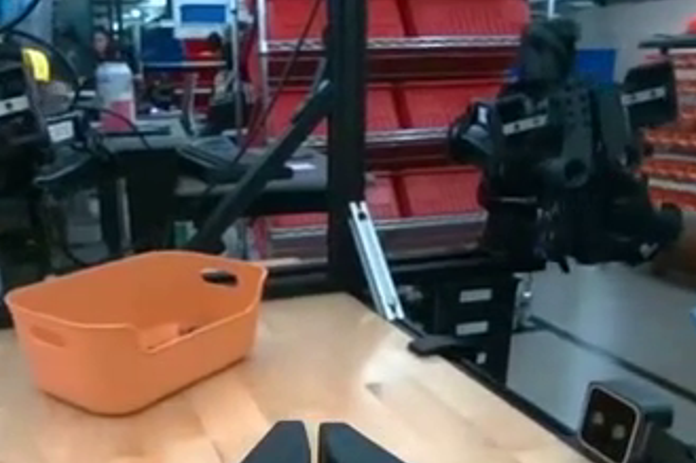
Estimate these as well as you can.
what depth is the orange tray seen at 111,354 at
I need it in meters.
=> 0.500 m, roughly.
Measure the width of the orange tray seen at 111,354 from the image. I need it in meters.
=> 0.211 m wide.
